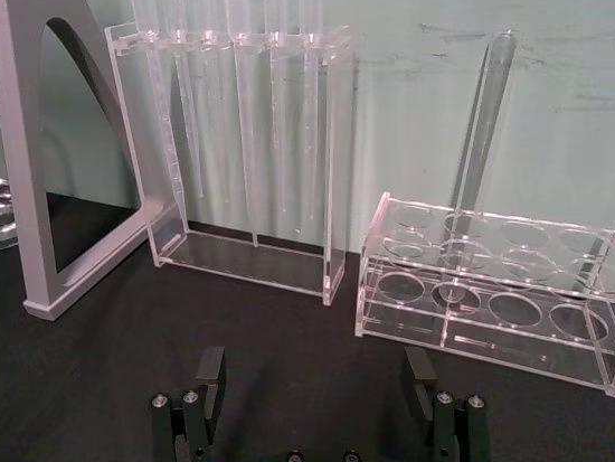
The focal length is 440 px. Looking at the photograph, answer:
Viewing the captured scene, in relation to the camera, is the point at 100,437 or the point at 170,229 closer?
the point at 100,437

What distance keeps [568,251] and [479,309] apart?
3.03 inches

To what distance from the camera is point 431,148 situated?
0.318 m

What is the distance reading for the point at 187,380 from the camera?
0.269 meters

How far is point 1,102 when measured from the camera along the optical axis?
0.265m

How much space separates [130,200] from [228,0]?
0.265m

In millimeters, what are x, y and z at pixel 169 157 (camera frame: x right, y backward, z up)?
(-106, -333, 57)

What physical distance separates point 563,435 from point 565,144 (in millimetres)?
175

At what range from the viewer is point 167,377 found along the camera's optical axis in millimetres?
271

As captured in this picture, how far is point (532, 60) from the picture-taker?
0.268 metres

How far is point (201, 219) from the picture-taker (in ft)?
1.388

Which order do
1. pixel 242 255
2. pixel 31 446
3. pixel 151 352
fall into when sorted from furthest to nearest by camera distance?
1. pixel 242 255
2. pixel 151 352
3. pixel 31 446

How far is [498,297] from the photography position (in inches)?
12.68

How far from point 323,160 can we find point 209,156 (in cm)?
10.5

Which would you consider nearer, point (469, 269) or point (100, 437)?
point (100, 437)

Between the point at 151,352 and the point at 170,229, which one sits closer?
the point at 151,352

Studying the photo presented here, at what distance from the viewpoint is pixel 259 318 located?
1.034ft

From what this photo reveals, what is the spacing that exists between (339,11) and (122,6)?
0.183 metres

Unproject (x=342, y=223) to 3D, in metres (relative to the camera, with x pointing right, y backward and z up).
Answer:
(0.029, -0.363, 0.007)

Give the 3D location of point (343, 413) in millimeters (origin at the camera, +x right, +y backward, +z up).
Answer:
(21, -253, -104)

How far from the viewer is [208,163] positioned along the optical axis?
15.37 inches

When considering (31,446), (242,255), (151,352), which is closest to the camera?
(31,446)

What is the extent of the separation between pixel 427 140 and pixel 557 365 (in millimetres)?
167
